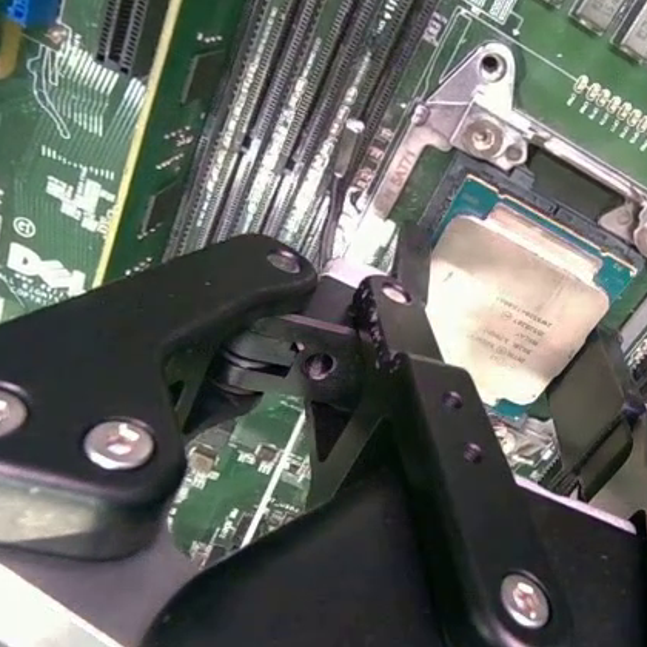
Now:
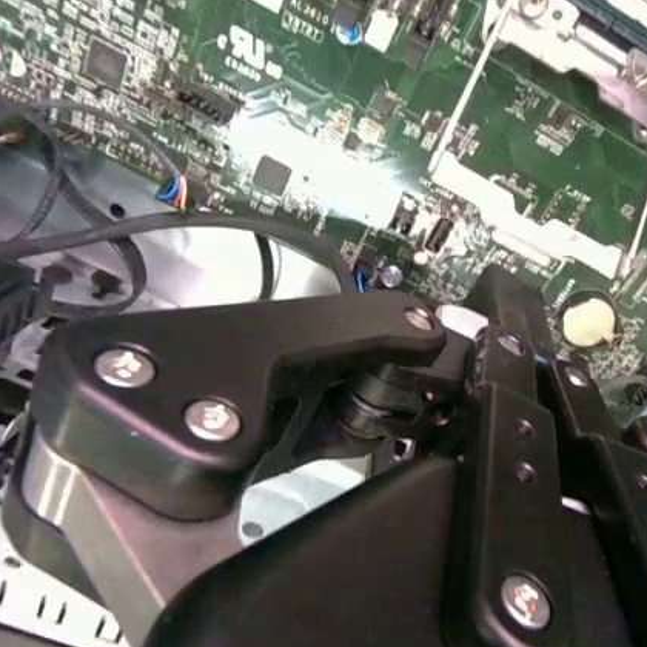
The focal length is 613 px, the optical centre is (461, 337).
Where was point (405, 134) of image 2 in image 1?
[240, 462]
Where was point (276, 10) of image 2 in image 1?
hidden
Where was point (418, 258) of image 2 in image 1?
hidden
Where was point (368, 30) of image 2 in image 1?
hidden
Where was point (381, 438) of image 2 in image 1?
on the gripper
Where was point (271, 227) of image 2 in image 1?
hidden
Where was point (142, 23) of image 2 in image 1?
out of view
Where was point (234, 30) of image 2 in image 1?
hidden
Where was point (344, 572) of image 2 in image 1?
on the gripper
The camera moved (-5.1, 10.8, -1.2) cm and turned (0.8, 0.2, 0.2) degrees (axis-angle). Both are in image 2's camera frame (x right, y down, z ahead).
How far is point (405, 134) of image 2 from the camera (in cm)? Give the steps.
In image 1: (240, 462)
Lens distortion: small
With the camera's turn undone = (240, 462) rotated by (-0.8, -0.2, -0.2) degrees = (237, 472)
Shift in y = 472 - 134 = 338 px
Pixels from centre = 472 - 337 = 135 px
Depth = (focal length * move down - pixels from centre * move ahead) / shift = (613 * 10.8 - 135 * (-1.2)) / 338 = (6620.4 - (-162)) / 338 = 6782.4 / 338 = 20.1 cm
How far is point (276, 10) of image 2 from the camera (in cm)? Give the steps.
In image 1: hidden, so can't triangulate
Depth by eye ≈ 18.1 cm
